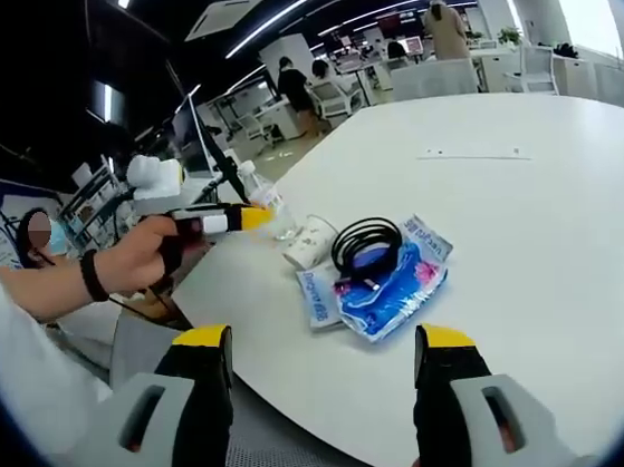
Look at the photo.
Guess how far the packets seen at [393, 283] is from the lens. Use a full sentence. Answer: Along the camera's viewing axis, the packets seen at [393, 283] is 27.2 centimeters out.
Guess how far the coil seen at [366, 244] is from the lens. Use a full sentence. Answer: Along the camera's viewing axis, the coil seen at [366, 244] is 36.4 centimeters out.
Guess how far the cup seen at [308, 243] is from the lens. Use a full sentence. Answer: Along the camera's viewing axis, the cup seen at [308, 243] is 36.5 centimeters out.
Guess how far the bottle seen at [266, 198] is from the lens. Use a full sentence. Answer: Along the camera's viewing axis, the bottle seen at [266, 198] is 43.5 centimeters out.
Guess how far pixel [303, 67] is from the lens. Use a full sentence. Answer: Along the camera's viewing axis, pixel [303, 67] is 411.2 centimeters out.
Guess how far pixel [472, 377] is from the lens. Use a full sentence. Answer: Along the camera's viewing axis, pixel [472, 377] is 5.5 centimeters out.
